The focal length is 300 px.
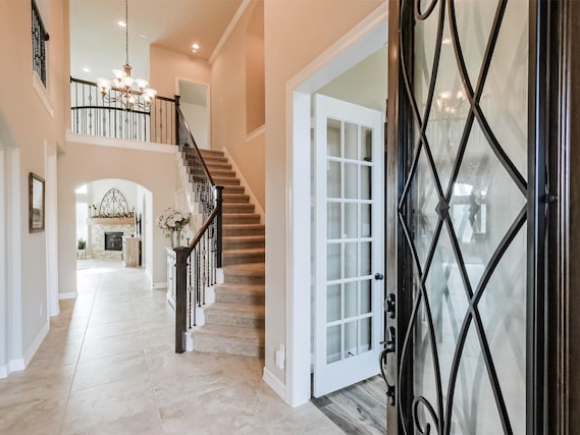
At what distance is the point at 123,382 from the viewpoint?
266 cm

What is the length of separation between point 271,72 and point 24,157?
2.70 meters

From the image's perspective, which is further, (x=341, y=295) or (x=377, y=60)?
(x=377, y=60)

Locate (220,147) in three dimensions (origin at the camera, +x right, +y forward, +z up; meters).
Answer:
(-1.75, 7.62, 1.78)

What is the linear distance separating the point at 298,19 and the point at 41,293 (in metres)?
4.12

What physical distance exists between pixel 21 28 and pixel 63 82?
284cm

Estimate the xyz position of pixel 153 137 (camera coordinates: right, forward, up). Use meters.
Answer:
(-3.44, 7.59, 2.03)

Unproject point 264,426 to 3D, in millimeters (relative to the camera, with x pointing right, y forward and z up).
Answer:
(-176, 2096, -1456)

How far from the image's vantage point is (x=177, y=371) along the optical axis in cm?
286

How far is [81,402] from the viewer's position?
2371mm

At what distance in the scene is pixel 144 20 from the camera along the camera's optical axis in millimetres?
6604

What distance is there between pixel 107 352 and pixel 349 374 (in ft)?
8.48

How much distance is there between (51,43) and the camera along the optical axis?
14.7ft

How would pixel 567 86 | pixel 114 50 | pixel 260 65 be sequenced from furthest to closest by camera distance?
pixel 114 50 > pixel 260 65 > pixel 567 86

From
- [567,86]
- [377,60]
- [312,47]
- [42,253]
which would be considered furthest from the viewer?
[42,253]

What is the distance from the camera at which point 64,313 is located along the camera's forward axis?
4.68m

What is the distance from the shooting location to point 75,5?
6.12 metres

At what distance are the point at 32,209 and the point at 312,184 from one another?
3.15 m

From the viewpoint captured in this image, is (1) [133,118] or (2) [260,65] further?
(1) [133,118]

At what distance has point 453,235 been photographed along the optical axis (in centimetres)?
78

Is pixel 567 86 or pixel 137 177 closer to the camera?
pixel 567 86

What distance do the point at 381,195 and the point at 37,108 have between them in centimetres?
409

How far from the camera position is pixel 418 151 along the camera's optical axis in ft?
2.89
